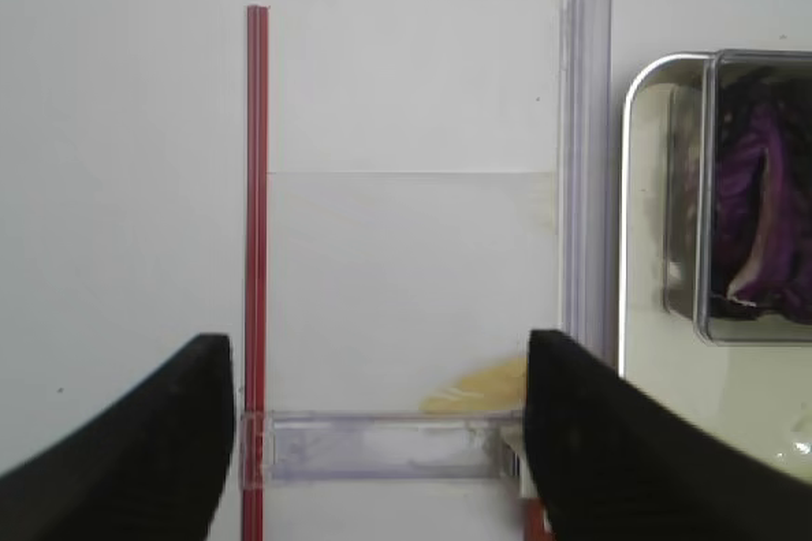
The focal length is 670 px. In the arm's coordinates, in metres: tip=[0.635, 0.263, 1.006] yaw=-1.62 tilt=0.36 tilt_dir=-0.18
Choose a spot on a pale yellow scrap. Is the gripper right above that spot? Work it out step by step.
Pale yellow scrap: pixel (484, 387)
Going straight down, the gripper lands at: (351, 273)
Gap right in the image ~ 0.070 m
Gap up in the image ~ -0.061 m
Image right, in the arm's axes = (cos(yaw), sin(yaw)) = (cos(-1.62), sin(-1.62)) = (-0.049, -0.999)
Image up, in the arm's axes = (-sin(yaw), cos(yaw)) = (0.999, -0.049)
Move = gap right * image right + gap up * image up = 0.070 * (-0.049, -0.999) + (-0.061) * (0.999, -0.049) = (-0.064, -0.067) m
Target = tip + move = (0.635, 0.263) + (-0.064, -0.067) = (0.571, 0.196) m
Distance to move = sqrt((-0.064)**2 + (-0.067)**2) = 0.093 m
Lined up (within 0.02 m)? 0.093 >= 0.02, so no
